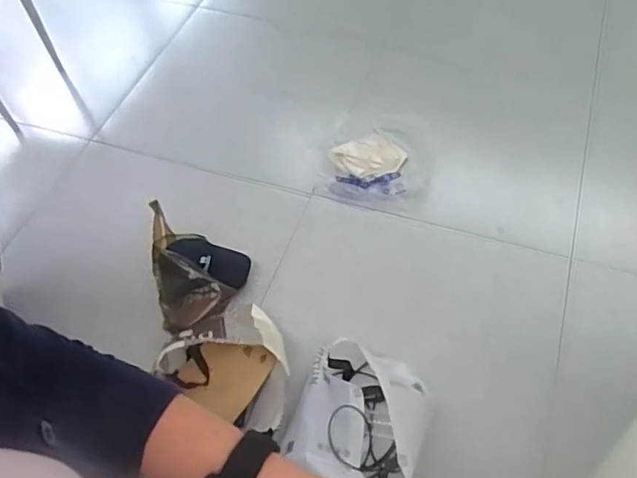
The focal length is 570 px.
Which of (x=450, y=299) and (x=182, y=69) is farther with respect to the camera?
(x=182, y=69)

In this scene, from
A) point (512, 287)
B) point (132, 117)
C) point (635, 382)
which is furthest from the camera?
point (132, 117)

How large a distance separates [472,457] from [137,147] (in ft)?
4.634

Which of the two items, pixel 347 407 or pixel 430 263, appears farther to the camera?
pixel 430 263

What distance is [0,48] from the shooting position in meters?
2.058

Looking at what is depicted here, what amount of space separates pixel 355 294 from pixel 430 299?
221 mm

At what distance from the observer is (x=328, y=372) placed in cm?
140.9

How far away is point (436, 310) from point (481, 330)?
0.441 ft

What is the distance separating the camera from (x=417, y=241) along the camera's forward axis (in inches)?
67.50

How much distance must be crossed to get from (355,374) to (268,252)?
1.757ft

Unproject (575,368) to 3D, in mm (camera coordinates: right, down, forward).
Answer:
(645, 326, 1397)

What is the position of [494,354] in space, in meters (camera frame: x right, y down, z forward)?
(0.464, 0.302, 1.476)

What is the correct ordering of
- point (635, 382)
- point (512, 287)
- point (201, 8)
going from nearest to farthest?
point (635, 382), point (512, 287), point (201, 8)

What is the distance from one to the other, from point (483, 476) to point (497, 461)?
48 millimetres

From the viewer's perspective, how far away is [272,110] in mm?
2083

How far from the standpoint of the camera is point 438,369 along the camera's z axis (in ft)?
4.880

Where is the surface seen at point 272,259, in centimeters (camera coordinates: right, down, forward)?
(-14.1, 6.5, 179.0)

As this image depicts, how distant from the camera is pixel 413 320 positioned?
1.579 metres

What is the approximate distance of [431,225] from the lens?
1.729 metres

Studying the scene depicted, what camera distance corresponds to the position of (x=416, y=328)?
1565 mm

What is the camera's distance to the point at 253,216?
182.6cm

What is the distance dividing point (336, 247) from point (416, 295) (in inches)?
11.77

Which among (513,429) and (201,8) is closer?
(513,429)
